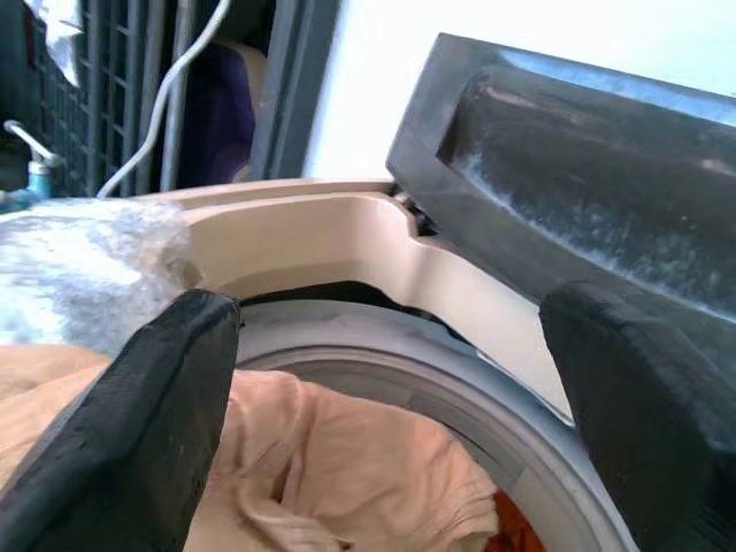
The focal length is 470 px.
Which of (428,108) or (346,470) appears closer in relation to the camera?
(346,470)

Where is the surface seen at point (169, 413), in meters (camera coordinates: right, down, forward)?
(-0.028, 0.020, 0.064)

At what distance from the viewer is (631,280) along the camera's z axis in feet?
1.091

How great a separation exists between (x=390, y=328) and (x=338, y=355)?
0.064 metres

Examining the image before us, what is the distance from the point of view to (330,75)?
74.0 cm

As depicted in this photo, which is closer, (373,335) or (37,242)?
(37,242)

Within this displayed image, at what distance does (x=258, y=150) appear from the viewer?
2.633ft

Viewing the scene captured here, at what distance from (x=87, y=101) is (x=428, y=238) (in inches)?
41.68

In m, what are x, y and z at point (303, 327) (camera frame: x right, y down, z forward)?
(-0.065, 0.055, 0.454)

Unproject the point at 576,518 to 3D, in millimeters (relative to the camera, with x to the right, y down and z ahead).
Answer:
(170, 202, 379)

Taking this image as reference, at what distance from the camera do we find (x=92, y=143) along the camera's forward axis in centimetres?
113.9

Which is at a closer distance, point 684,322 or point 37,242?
point 37,242

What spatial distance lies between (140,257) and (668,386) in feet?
0.753

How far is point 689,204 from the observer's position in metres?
0.309

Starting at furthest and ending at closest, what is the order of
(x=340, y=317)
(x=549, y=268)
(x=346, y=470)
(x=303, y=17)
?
(x=303, y=17), (x=340, y=317), (x=549, y=268), (x=346, y=470)

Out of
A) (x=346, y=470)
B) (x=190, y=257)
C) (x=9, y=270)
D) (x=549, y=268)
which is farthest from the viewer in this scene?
(x=549, y=268)

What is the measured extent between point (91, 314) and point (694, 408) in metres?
0.202

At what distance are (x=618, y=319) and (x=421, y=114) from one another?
388 millimetres

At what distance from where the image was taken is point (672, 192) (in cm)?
31.5

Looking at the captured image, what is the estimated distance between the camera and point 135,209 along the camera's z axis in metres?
0.278

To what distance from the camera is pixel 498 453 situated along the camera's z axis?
435mm

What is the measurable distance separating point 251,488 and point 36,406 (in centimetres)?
6.3

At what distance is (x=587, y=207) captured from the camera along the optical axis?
35.9cm
